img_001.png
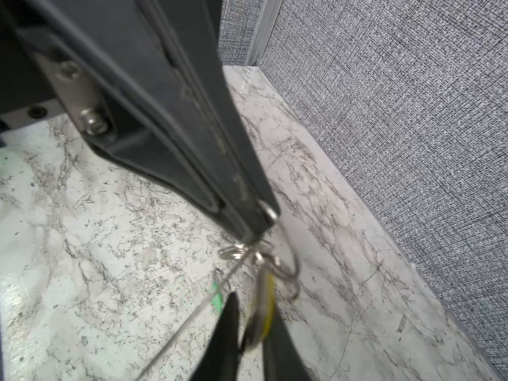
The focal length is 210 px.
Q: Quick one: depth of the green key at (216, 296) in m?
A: approximately 0.346 m
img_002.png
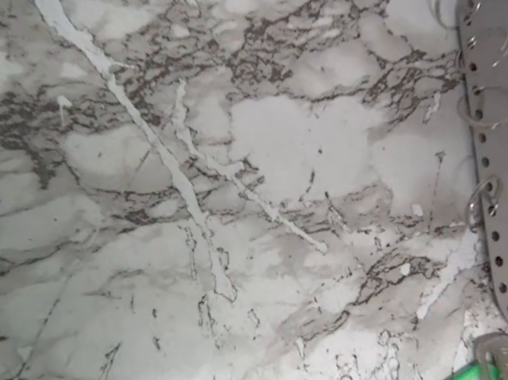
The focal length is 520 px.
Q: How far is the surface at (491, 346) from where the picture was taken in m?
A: approximately 0.205 m
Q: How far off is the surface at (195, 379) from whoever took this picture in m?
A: approximately 0.174 m
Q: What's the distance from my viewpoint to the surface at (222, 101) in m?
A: approximately 0.196 m
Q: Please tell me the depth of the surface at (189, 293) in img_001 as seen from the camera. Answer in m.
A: approximately 0.336 m
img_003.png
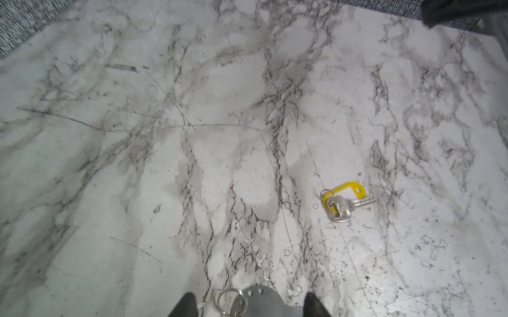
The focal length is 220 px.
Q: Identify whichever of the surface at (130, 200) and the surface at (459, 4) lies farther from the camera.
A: the surface at (130, 200)
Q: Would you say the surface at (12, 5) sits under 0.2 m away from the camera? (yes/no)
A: no
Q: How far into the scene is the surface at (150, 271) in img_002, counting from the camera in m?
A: approximately 0.177 m
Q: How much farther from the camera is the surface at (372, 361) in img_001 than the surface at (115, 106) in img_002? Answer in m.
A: 0.201 m
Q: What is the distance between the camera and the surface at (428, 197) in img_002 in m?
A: approximately 0.214 m
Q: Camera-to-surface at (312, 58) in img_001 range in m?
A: approximately 0.656 m
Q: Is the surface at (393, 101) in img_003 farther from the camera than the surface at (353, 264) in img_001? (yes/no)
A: no
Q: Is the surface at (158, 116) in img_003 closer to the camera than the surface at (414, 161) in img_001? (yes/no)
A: yes
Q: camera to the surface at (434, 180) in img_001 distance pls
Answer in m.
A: approximately 0.502 m
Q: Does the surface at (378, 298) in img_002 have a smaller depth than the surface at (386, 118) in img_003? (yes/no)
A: yes
